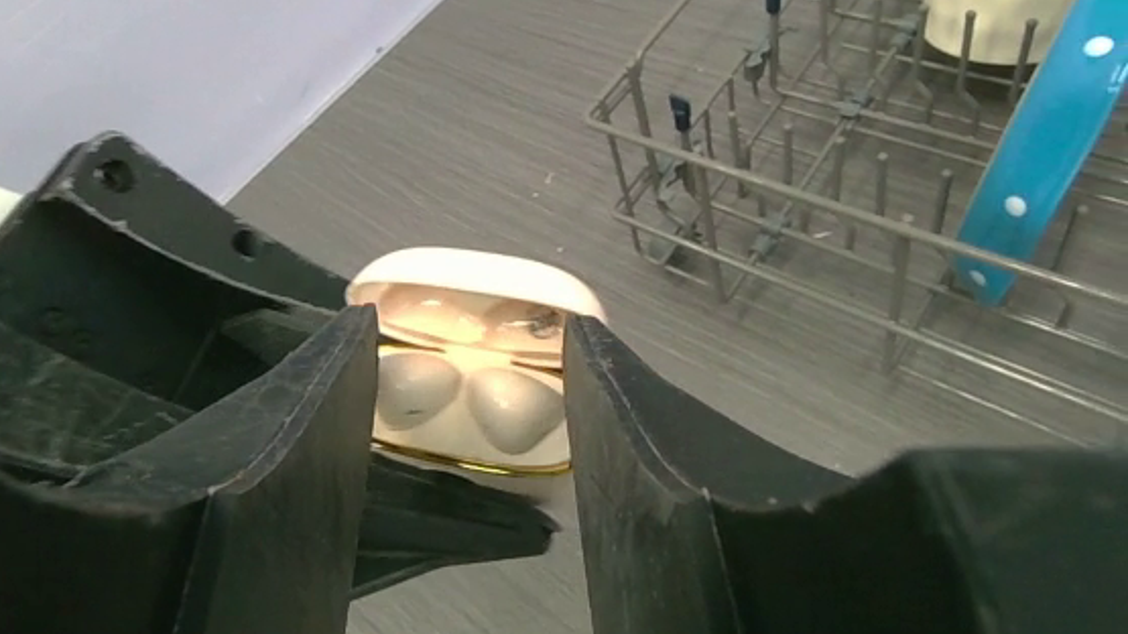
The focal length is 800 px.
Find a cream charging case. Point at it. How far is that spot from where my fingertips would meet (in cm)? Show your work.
Where the fingertips would meet: pixel (465, 337), depth: about 14.9 cm
Cream charging case: pixel (470, 364), depth: about 15.3 cm
Ahead = object depth - fingertip depth = 15.3 - 14.9 = 0.4 cm
Right of the fingertips: about 0.1 cm
Down from the fingertips: about 0.6 cm
Straight-line distance = sqrt(ahead^2 + right^2 + down^2) = sqrt(0.4^2 + 0.1^2 + 0.6^2) = 0.7 cm
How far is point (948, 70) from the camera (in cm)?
49.0
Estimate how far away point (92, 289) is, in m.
0.176
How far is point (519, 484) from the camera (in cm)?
15.3
